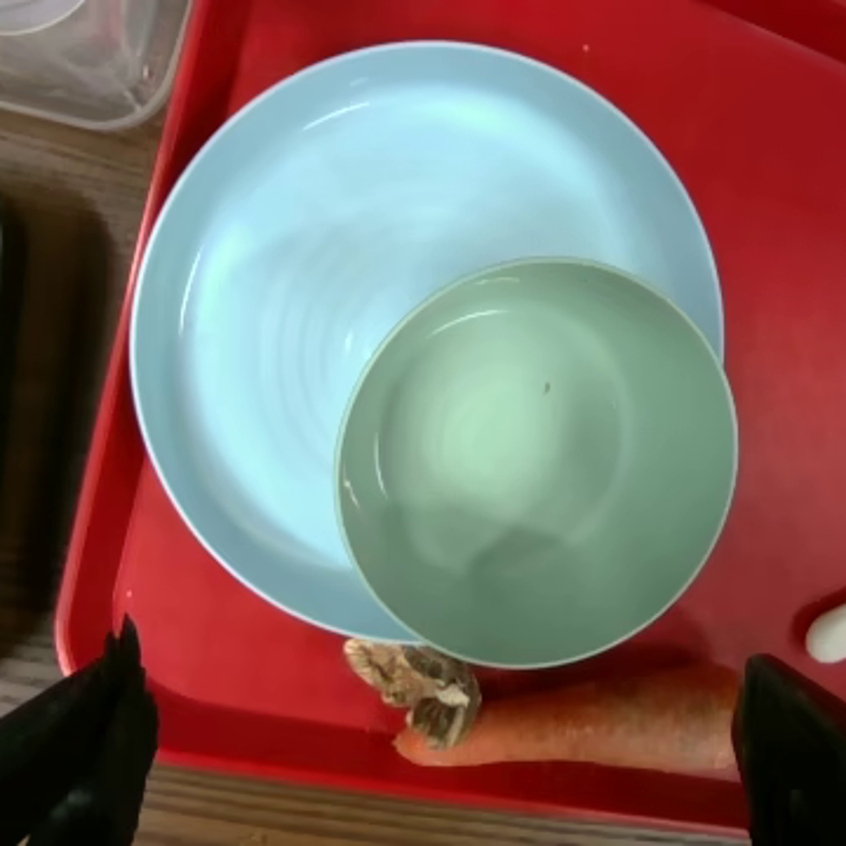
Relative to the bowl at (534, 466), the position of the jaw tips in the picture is lower.
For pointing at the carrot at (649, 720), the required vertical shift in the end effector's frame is down.
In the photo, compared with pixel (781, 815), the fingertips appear higher.
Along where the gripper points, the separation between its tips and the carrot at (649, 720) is 0.122 meters.
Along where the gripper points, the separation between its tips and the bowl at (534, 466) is 0.160 meters.
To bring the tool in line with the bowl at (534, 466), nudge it right.
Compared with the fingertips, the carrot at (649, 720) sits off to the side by 0.072 meters right.
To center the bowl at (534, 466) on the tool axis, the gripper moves 0.031 meters right and 0.057 meters down.
